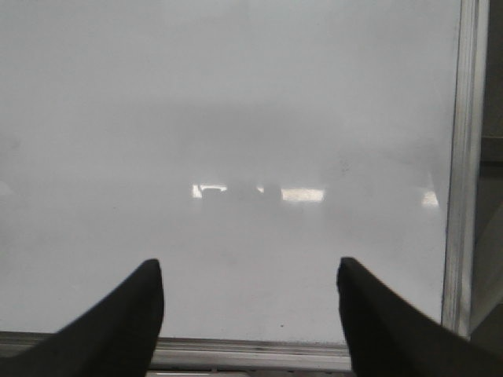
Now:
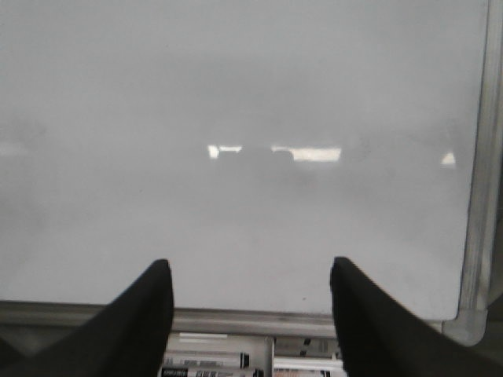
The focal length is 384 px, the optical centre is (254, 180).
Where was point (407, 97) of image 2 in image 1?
[382, 116]
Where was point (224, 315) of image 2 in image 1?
[196, 345]
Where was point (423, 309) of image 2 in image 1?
hidden
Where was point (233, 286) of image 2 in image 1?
[206, 313]
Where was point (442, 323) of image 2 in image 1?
hidden
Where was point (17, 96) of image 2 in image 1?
out of view
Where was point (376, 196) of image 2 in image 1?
[355, 216]
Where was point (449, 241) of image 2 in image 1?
[429, 262]
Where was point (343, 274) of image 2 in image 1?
on the gripper
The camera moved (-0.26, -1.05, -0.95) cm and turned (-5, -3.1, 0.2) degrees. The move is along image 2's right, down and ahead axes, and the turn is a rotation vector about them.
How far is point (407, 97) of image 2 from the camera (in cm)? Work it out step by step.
In image 1: (382, 116)
Lens distortion: small
With the camera's turn undone = (382, 116) rotated by (5, 3.1, -0.2) degrees = (408, 79)
Disparity in y = 79 − 97 = -18 px
Pixels from centre = 79 − 180 = -101 px
Depth = (focal length × move down − pixels from centre × move ahead) ÷ disparity = (384 × (-1.05) − (-101) × (-0.95)) ÷ (-18) = (-403.2 − 95.95) ÷ (-18) = -499.15 ÷ (-18) = 27.7 cm
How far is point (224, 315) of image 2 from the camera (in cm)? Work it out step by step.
In image 1: (196, 345)
Lens distortion: small
With the camera's turn undone = (196, 345) rotated by (5, 3.1, -0.2) degrees = (219, 306)
Disparity in y = 306 − 315 = -9 px, too small to triangulate
Depth ≈ 29.7 cm
